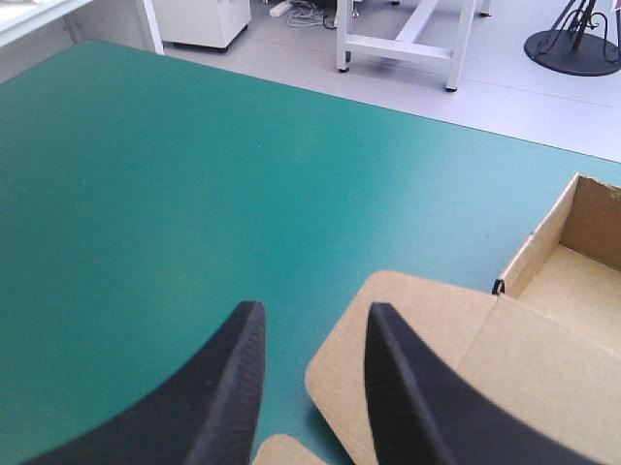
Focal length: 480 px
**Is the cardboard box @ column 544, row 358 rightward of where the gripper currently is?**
yes

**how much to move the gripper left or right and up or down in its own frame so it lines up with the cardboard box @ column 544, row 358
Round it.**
21 cm right, 21 cm down

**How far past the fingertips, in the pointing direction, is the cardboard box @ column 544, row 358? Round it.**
26 cm

